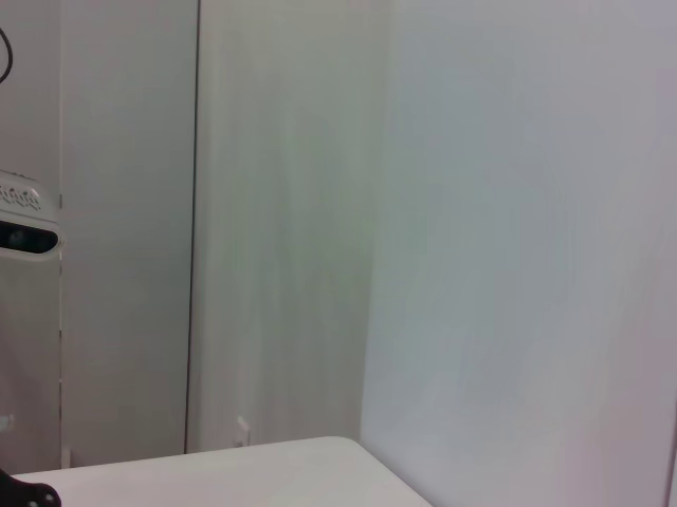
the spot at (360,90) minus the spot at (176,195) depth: -2.7 feet
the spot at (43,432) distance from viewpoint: 6.0 feet
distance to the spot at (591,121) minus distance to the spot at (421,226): -0.7 feet
